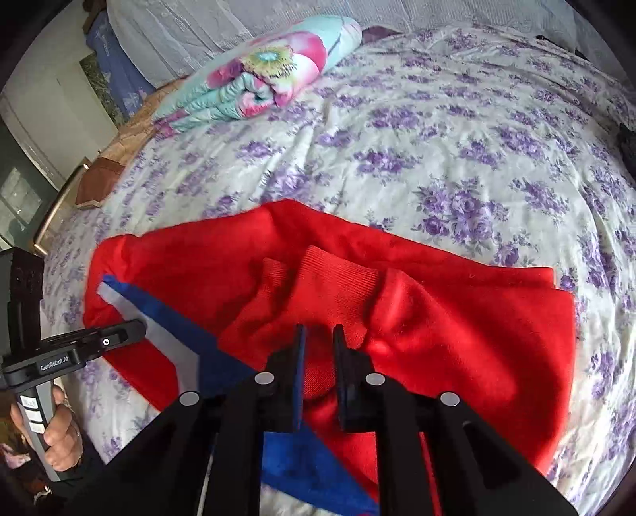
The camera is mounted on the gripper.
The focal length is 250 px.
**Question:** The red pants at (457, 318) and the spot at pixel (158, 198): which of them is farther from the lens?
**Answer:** Probably the spot at pixel (158, 198).

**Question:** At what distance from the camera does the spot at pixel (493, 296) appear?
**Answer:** That's 10 cm.

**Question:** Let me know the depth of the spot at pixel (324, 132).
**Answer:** Close to 26 cm.

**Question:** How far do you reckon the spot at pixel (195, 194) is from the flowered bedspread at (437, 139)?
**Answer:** Around 28 cm.

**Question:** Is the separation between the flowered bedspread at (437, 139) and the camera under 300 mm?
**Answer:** yes

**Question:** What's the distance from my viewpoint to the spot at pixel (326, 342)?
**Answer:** Maybe 13 cm.

